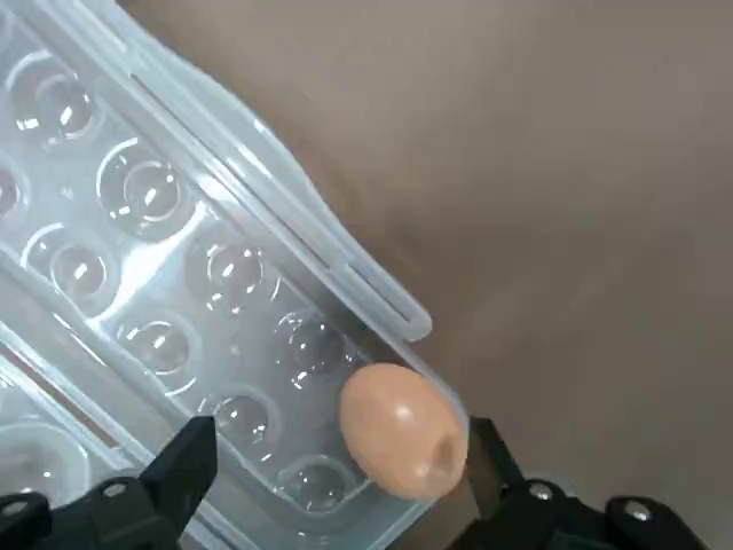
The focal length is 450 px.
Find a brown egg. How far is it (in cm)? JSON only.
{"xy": [401, 429], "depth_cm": 15.4}
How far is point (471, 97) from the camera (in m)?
0.18
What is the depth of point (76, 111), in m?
0.18
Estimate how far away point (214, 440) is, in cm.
14.1
